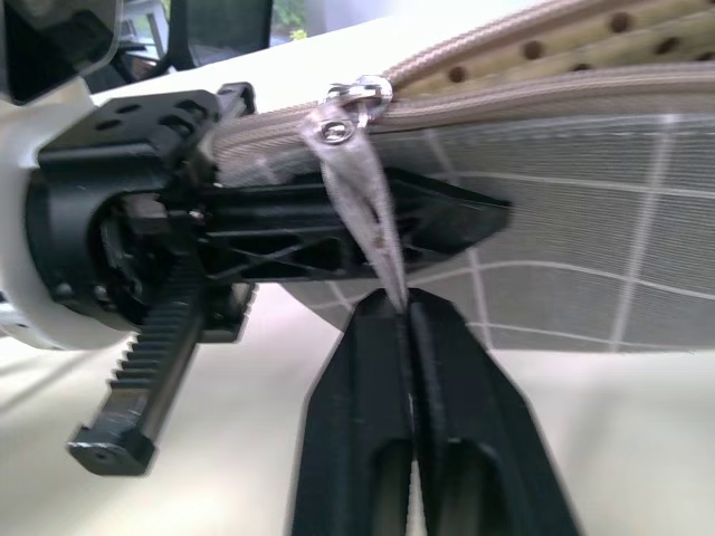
the zipper slider seen at (345, 95) to the spot at pixel (692, 324) dist: 4.4 in
point-to-point distance the spot at pixel (389, 188)–the spot at pixel (85, 131): 2.8 in
larger camera distance the spot at pixel (692, 324) or the spot at pixel (636, 103): The spot at pixel (692, 324)
